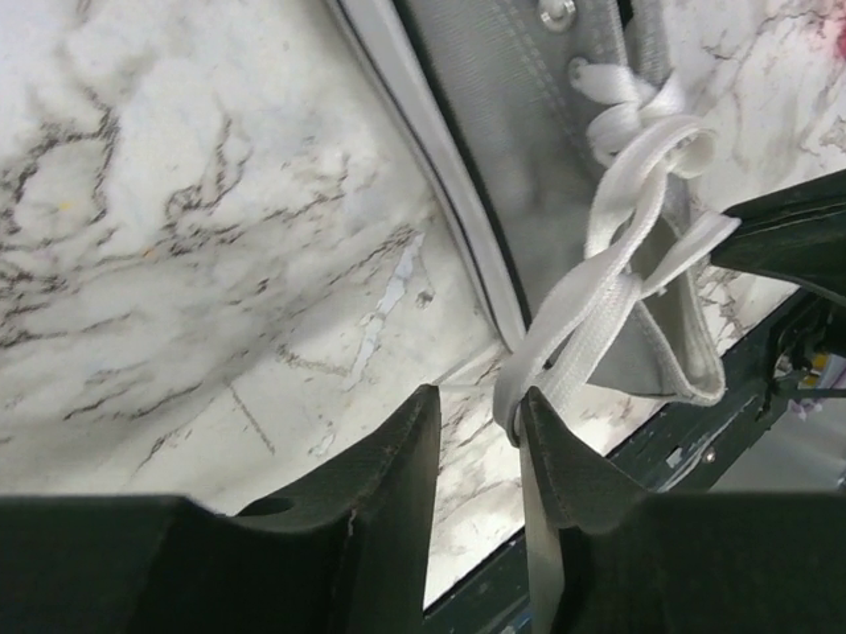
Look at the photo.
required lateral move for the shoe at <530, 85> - right
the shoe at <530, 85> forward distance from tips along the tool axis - 2.4 inches
